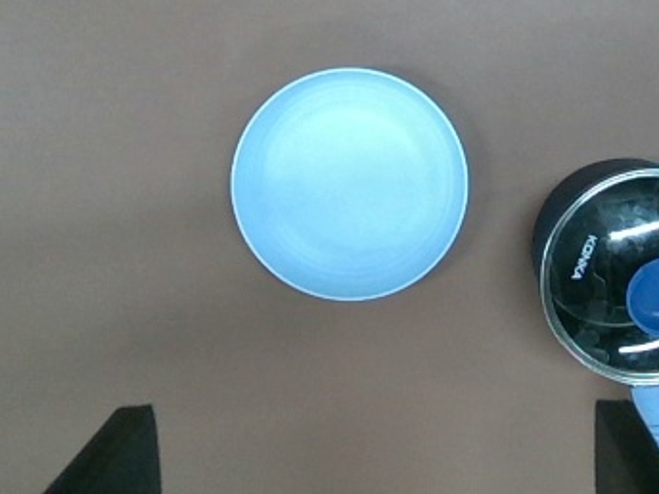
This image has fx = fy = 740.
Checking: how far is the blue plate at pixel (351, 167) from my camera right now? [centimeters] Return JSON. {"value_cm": 64.1}
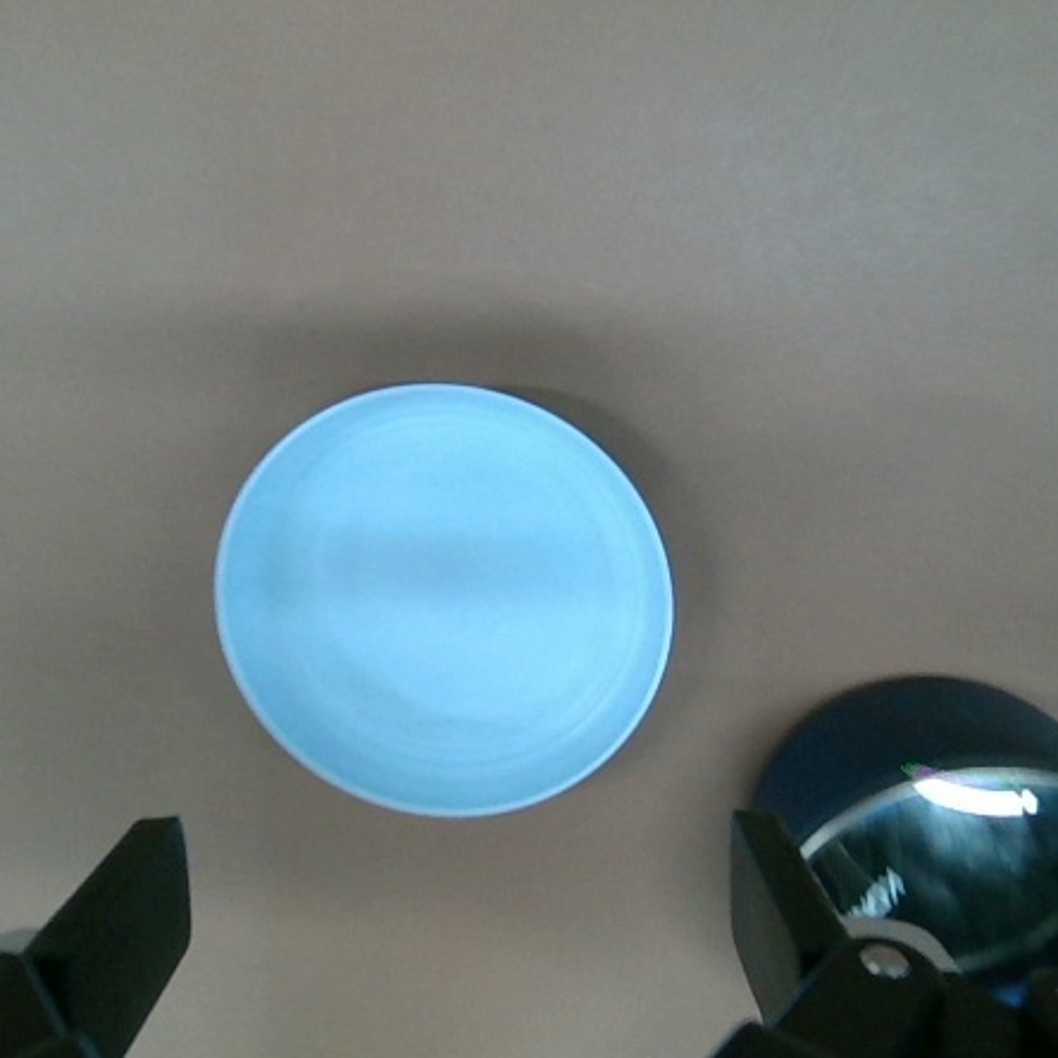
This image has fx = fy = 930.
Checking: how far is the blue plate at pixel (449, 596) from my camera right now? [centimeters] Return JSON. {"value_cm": 41.8}
